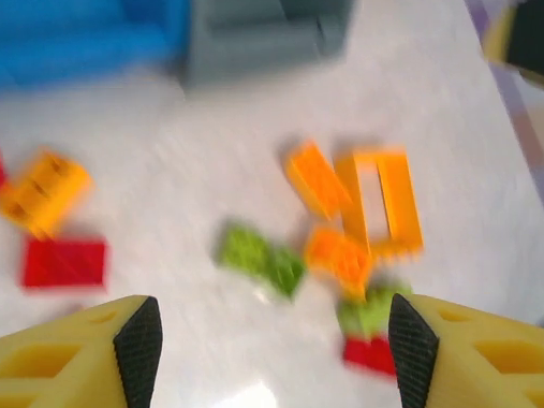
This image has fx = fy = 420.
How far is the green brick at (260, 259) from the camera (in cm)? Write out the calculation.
Physical size ≈ 2.9 cm
Edge pixels: (252, 276), (269, 241)
Size in the image = √((269 - 252)² + (276 - 241)²) = 39 px
Depth = focal length · physical size / size in the image = 420 · 2.9 / 39 = 31.2 cm
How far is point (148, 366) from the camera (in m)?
0.086
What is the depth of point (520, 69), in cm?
22.2
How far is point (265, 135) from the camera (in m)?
0.374
